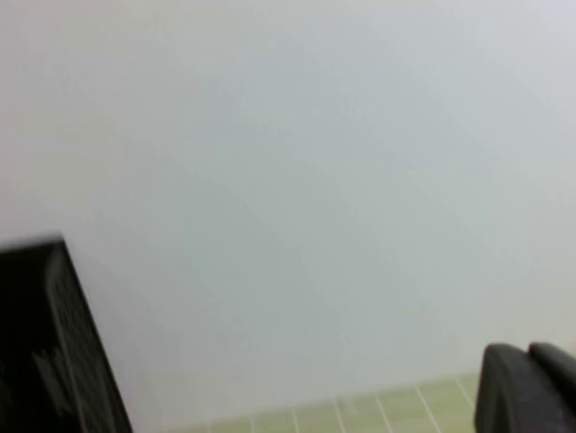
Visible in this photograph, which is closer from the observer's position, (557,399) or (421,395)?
(557,399)

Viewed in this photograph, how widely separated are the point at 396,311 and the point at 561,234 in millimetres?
186

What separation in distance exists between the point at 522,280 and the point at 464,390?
0.132 m

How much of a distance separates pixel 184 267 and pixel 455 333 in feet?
0.974

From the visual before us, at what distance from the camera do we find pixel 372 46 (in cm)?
51.3

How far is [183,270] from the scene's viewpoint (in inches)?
21.96

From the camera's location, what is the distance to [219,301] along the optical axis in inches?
22.56

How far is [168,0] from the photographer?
0.486 m

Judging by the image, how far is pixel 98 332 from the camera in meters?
0.573

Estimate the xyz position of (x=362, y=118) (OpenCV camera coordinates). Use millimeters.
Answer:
(68, -89, 532)

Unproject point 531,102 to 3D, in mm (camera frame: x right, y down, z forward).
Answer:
(226, -106, 550)

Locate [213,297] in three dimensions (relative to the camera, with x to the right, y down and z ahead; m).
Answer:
(-0.073, 0.079, 0.571)

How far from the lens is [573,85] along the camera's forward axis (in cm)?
55.0

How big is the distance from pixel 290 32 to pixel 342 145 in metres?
0.109

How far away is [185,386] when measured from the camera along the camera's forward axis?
1.976ft

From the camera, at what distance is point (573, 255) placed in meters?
0.614

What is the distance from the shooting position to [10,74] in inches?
19.37

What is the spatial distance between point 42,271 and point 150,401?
0.183m

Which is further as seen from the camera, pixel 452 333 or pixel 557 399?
pixel 452 333

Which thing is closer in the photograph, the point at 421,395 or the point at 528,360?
the point at 528,360

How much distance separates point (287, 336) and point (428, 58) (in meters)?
0.302
